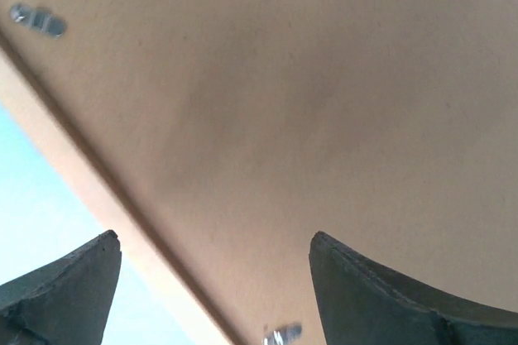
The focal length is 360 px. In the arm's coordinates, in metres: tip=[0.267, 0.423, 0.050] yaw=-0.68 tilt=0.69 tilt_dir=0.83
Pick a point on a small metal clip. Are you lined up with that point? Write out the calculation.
Small metal clip: at (31, 16)
Where the gripper would land if lowered vertically: (211, 217)
Gap right in the picture ≈ -0.080 m
Gap up in the picture ≈ 0.095 m
Picture right, in the arm's axes = (cos(yaw), sin(yaw)) = (cos(-0.68), sin(-0.68)) = (0.778, -0.629)
Picture up, in the arm's axes = (-sin(yaw), cos(yaw)) = (0.629, 0.778)
Move = gap right × picture right + gap up × picture up = -0.080 × (0.778, -0.629) + 0.095 × (0.629, 0.778) = (-0.002, 0.124) m
New position = tip + move = (0.267, 0.423) + (-0.002, 0.124) = (0.265, 0.547) m
Distance to move = √((-0.002)² + 0.124²) = 0.124 m
Lined up (within 0.02 m)? 0.124 ≥ 0.02, so no
